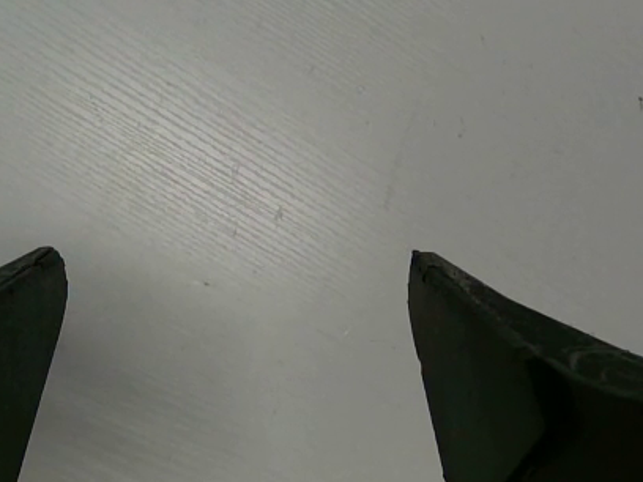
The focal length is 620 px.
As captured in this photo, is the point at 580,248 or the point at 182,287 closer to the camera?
the point at 182,287

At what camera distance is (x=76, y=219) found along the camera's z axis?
11.15 inches

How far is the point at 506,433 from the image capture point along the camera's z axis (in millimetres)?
97

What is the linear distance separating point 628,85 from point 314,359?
27.1 cm

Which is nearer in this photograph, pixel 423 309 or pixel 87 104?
pixel 423 309

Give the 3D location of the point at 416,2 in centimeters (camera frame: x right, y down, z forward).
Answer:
(5.4, -13.6, 35.0)

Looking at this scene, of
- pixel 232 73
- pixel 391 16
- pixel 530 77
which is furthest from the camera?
pixel 530 77

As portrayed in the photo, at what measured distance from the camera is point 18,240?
10.76 inches

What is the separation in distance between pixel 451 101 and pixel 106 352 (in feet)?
0.765

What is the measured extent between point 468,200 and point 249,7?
0.166m

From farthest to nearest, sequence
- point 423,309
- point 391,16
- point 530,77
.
point 530,77 > point 391,16 > point 423,309

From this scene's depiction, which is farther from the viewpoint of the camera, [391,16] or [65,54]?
[391,16]

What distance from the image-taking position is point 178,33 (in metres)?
0.298

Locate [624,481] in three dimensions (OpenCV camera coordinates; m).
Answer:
(0.031, 0.024, 0.068)

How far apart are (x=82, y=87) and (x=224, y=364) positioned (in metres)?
0.154

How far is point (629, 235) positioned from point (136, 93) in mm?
319

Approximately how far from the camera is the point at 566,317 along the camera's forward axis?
39.8 centimetres

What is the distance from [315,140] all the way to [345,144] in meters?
0.018

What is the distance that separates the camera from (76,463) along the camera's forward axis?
0.288 meters

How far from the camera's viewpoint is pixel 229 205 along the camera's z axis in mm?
312

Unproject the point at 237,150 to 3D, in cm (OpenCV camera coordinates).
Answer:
(-4.3, -4.7, 31.3)

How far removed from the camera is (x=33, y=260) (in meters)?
0.127

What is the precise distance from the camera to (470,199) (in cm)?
36.8
